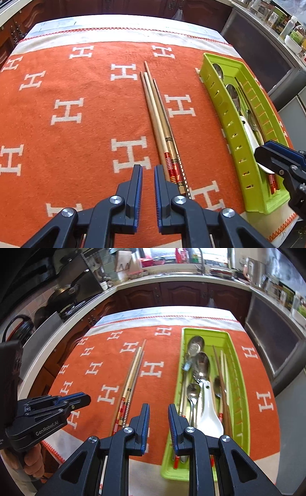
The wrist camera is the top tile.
Looking at this photo, what's the depth of the orange cloth located at (63, 145)? No need to be exact.
Answer:
Approximately 0.18 m.
Work out how far the loose chopsticks located at (163, 134) is from the camera's viewpoint. No need to be exact.
Answer:
Approximately 0.21 m.
Which of pixel (167, 6) and pixel (221, 120) is at the greater distance from the camera?
Answer:
Pixel (167, 6).
